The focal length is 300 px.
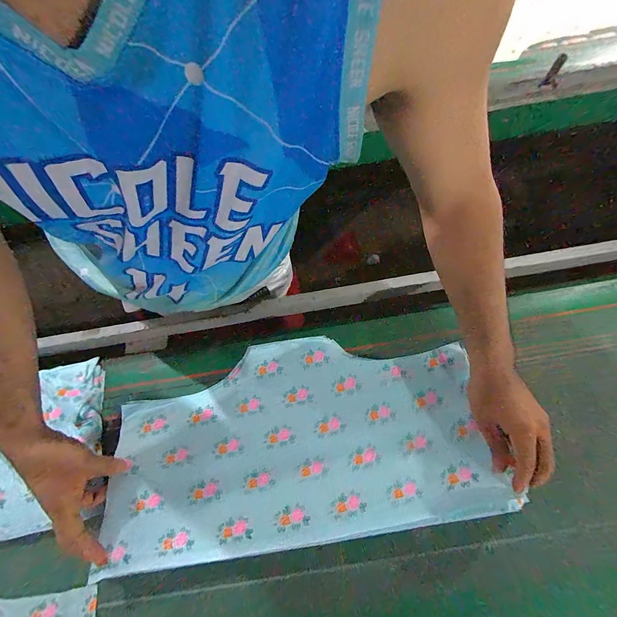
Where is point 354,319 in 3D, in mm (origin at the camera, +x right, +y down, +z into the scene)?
(84, 19, 540)

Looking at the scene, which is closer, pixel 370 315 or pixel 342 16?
pixel 342 16

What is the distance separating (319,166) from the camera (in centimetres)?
24.3

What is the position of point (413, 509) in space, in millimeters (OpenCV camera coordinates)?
(136, 261, 385)

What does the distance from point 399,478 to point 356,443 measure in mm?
70

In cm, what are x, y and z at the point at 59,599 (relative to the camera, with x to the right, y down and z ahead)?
(-33.3, 38.9, 39.7)

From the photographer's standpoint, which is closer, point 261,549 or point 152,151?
point 152,151

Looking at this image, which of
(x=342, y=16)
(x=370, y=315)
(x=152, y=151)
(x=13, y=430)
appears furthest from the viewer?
(x=370, y=315)

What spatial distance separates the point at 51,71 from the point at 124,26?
4.8cm

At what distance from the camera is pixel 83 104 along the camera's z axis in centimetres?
16.2

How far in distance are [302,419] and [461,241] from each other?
0.33m

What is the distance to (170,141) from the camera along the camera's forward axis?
19.3 centimetres

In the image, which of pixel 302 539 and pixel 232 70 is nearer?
pixel 232 70

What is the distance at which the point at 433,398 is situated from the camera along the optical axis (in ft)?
1.46

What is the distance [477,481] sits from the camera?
386 millimetres

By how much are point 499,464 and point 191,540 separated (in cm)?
41.4

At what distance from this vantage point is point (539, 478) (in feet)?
1.16

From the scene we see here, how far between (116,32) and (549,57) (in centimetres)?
105.6

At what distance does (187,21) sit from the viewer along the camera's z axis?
0.468ft

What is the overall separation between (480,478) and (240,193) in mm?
443

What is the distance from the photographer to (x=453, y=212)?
0.37 m

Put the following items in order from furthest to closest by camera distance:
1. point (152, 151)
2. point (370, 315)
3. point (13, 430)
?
point (370, 315) → point (13, 430) → point (152, 151)

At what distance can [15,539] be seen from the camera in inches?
16.57
